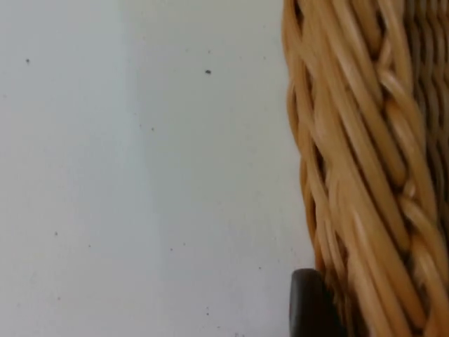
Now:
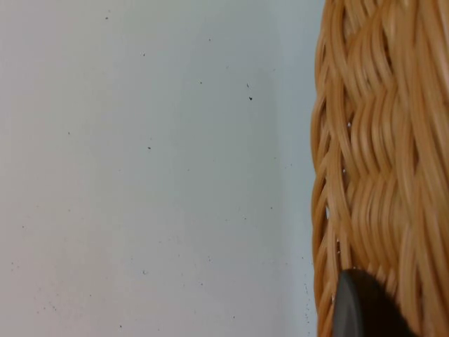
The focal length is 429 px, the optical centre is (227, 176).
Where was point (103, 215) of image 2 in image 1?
[139, 231]
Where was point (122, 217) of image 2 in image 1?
[180, 227]
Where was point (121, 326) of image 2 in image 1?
out of view
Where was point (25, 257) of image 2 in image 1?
out of view
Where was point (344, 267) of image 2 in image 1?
on the gripper
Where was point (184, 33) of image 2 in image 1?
out of view
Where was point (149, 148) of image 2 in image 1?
[213, 72]
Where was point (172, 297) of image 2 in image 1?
out of view
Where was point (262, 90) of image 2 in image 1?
out of view
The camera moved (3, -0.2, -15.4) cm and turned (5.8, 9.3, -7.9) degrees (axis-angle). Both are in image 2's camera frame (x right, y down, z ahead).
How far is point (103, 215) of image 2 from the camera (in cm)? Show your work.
In image 1: (139, 231)
Lens distortion: small
Without the rotation = (139, 231) rotated by (-5.8, -9.3, 7.9) degrees = (51, 261)
Shift in x = 51 − 103 = -52 px
Pixels from centre = 51 − 227 = -176 px
Depth = (focal length × move right − pixels from centre × move ahead) ÷ shift = (429 × 3 − (-176) × (-15.4)) ÷ (-52) = (1287 − 2710.4) ÷ (-52) = -1423.4 ÷ (-52) = 27.4 cm
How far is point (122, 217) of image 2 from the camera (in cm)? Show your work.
In image 1: (180, 227)
Lens distortion: small
Without the rotation = (180, 227) rotated by (-5.8, -9.3, 7.9) degrees = (96, 262)
Shift in y = 262 − 217 = 45 px
Pixels from centre = 262 − 176 = 86 px
Depth = (focal length × move down − pixels from centre × move ahead) ÷ shift = (429 × (-0.2) − 86 × (-15.4)) ÷ 45 = (-85.8 − (-1324.4)) ÷ 45 = 1238.6 ÷ 45 = 27.5 cm
